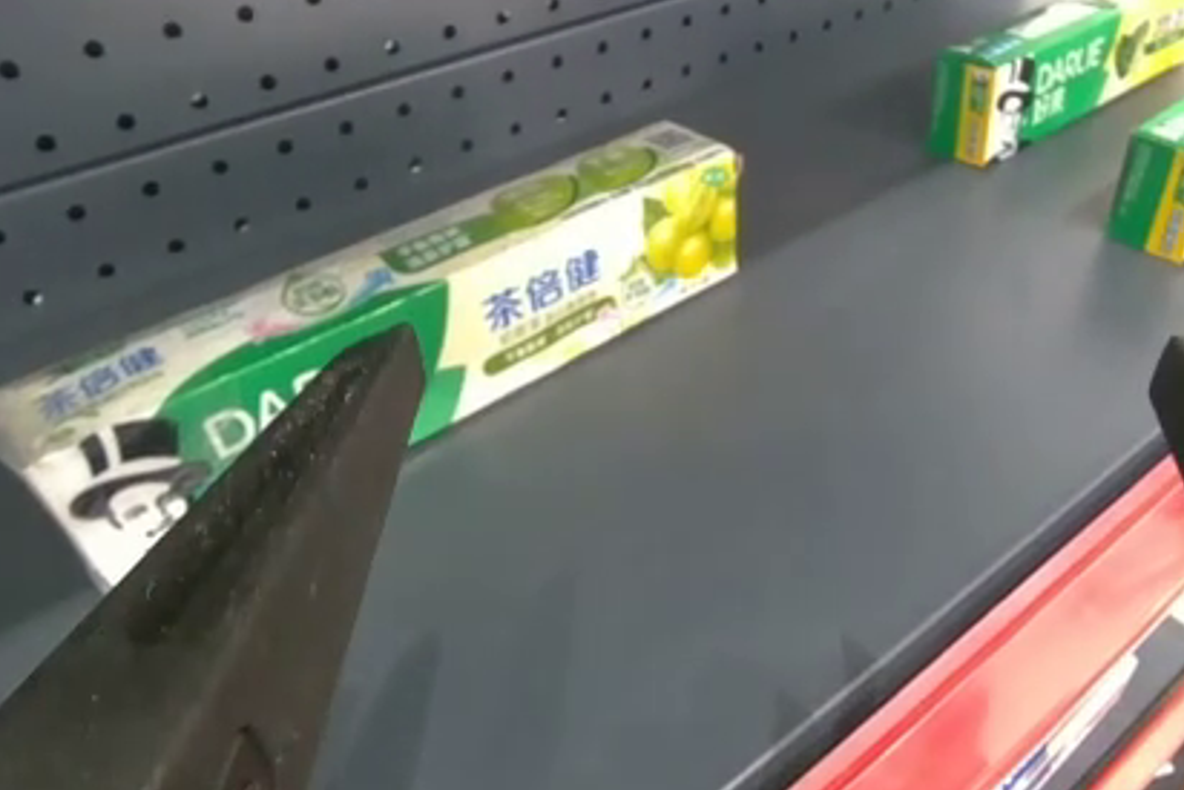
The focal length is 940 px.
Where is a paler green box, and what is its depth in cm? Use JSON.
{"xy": [1021, 79], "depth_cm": 41.4}
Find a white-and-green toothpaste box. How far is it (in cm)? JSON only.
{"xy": [524, 274], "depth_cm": 28.9}
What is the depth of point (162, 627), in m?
0.08
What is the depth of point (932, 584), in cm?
25.3
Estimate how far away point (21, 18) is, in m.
0.29
